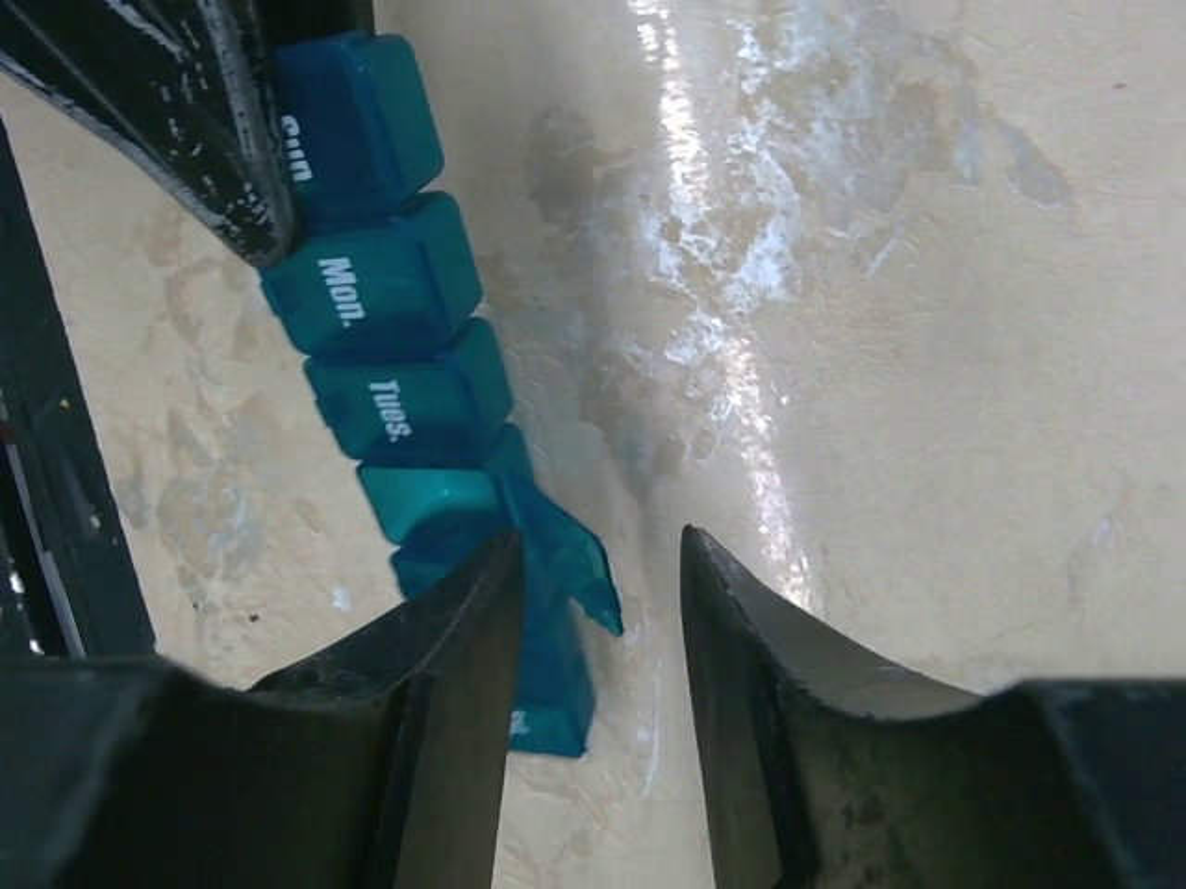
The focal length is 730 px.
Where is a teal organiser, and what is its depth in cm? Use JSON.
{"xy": [377, 297], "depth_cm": 14.4}
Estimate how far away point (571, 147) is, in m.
0.238
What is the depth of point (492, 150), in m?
0.239
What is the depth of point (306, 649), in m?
0.255
